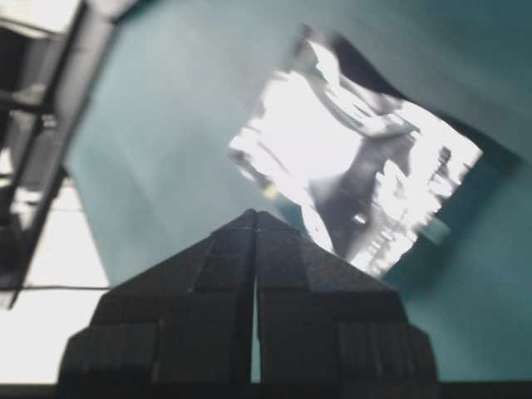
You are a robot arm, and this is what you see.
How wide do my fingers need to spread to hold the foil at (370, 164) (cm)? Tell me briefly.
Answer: The width across the foil at (370, 164) works out to 9.9 centimeters.
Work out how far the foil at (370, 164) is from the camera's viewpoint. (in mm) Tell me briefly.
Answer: From the viewpoint of this photo, the foil at (370, 164) is 328 millimeters away.
